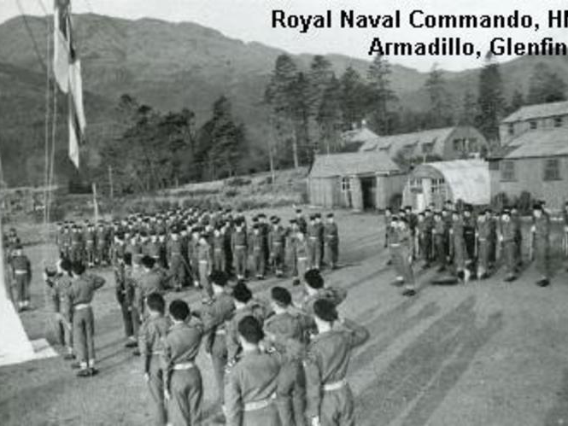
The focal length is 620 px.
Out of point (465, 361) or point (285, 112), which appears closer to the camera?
point (465, 361)

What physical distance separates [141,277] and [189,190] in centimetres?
4887

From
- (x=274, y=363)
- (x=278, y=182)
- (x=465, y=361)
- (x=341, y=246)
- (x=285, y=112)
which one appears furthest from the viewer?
(x=285, y=112)

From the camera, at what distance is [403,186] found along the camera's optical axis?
40.3m

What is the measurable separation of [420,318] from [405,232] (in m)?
3.40

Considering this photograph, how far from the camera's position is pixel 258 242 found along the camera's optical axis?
18.8m

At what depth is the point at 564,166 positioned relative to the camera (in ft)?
101

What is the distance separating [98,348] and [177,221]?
35.4 feet

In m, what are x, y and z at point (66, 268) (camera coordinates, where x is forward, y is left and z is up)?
(11.41, 4.01, -1.02)

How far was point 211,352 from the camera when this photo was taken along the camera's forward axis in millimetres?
8695

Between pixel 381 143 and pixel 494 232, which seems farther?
pixel 381 143

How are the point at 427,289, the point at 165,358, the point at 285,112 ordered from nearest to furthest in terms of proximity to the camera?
the point at 165,358
the point at 427,289
the point at 285,112

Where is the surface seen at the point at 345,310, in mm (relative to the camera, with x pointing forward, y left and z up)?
(14243, -1412, -2235)

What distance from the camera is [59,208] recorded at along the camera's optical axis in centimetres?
5464

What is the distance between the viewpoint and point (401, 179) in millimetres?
40286

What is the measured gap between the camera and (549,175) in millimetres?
31556

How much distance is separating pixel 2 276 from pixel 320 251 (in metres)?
9.54

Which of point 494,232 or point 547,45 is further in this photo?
point 494,232

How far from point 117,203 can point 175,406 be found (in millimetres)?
50154

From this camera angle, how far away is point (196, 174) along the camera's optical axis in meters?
77.7

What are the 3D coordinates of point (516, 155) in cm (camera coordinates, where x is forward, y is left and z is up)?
(3298, -1235, 304)

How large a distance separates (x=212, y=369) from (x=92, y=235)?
14.5 m

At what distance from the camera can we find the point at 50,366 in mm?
11599
